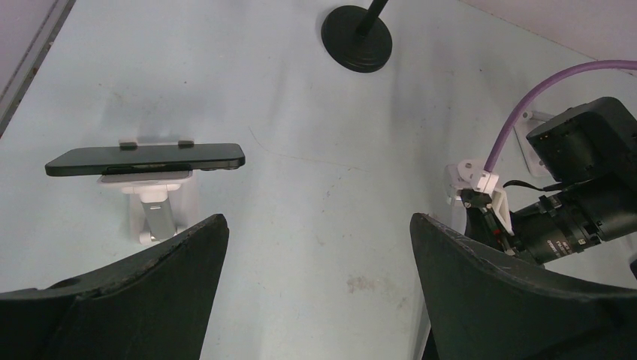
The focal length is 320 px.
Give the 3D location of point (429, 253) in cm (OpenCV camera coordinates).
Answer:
(4.1, 2.8, 12.3)

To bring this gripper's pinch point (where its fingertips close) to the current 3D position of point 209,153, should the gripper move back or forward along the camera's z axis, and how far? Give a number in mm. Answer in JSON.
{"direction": "forward", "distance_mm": 137}

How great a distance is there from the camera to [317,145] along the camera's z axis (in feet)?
1.383

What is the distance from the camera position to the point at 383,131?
1.512ft

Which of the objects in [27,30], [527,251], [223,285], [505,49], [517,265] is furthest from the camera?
[505,49]

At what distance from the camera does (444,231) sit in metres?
0.114

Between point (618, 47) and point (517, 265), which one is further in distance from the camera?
point (618, 47)

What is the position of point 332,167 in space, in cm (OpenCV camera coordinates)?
(1.5, -1.7, 41.9)

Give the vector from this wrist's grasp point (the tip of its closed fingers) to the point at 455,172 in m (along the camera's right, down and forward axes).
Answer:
(0.130, -0.025, 0.156)

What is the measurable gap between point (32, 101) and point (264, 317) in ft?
1.094

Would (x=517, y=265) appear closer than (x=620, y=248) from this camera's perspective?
Yes

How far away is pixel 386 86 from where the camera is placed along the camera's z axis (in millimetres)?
486

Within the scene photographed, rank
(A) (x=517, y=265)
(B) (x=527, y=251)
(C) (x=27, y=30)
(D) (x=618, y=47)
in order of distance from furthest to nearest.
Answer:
(D) (x=618, y=47) > (C) (x=27, y=30) > (B) (x=527, y=251) > (A) (x=517, y=265)

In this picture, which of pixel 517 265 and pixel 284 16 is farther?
pixel 284 16

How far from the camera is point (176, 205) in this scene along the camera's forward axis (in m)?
0.344

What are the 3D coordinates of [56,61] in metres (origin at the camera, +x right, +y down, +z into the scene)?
(-0.293, -0.132, 0.354)

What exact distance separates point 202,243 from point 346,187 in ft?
1.013

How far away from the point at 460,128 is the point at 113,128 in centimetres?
47.6

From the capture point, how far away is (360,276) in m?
0.389

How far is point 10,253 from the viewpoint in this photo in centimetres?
29.4

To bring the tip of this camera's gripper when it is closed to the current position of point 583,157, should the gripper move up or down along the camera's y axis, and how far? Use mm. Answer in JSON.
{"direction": "up", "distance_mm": 37}

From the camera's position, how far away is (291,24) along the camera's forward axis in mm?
467

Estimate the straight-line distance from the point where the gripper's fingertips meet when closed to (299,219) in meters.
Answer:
0.239

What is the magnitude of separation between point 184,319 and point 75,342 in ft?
0.150

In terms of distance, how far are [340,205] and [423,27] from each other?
362mm

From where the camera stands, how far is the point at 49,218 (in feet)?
1.018

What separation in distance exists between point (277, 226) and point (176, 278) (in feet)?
0.914
